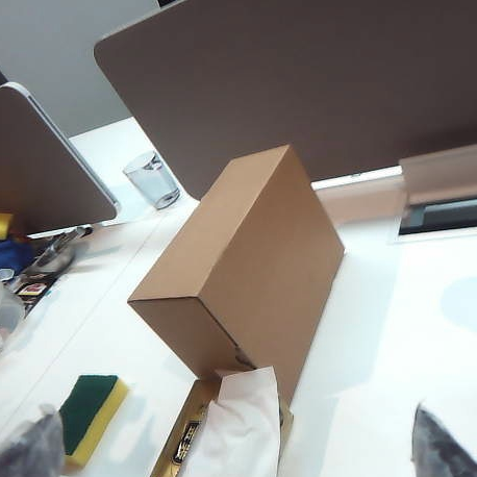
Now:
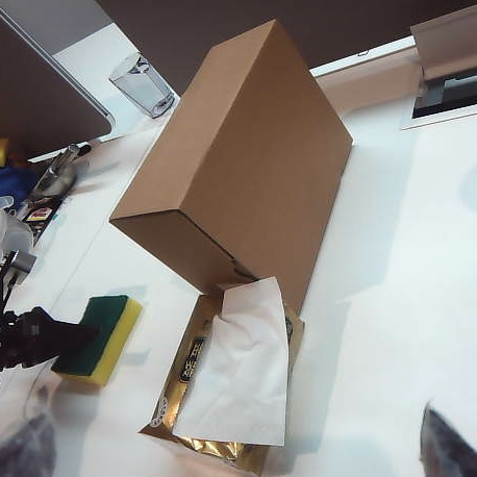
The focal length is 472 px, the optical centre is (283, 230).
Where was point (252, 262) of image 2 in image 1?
[252, 352]
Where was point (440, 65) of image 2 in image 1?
[423, 193]
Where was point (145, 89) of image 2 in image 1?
[154, 183]
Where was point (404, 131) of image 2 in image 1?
[391, 246]
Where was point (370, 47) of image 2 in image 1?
[362, 171]
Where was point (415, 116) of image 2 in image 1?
[400, 233]
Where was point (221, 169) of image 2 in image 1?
[235, 264]
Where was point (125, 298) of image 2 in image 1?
[115, 378]
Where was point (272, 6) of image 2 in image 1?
[282, 130]
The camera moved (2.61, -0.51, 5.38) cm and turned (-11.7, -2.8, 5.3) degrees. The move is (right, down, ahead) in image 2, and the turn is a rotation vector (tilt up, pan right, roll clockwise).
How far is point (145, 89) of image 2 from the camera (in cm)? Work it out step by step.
In image 1: (154, 183)
Lens distortion: small
With the camera's turn undone = (154, 183) rotated by (11.7, 2.8, -5.3) degrees = (166, 95)
Shift in x = 166 - 145 = 21 px
Pixels from centre = 166 - 283 = -117 px
Depth = (focal length * move right - pixels from centre * move ahead) / shift = (472 * 2.61 - (-117) * 5.38) / 21 = (1231.92 - (-629.46)) / 21 = 1861.38 / 21 = 88.6 cm
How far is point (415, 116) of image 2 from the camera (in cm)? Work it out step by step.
In image 1: (400, 233)
Lens distortion: small
With the camera's turn undone = (400, 233) rotated by (11.7, 2.8, -5.3) degrees = (423, 122)
Shift in x = 423 - 415 = 8 px, too small to triangulate
Estimated depth ~ 54.5 cm
